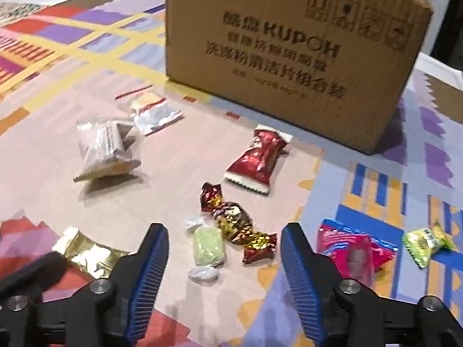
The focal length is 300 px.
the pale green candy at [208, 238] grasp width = 2cm
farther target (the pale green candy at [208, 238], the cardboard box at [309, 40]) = the cardboard box
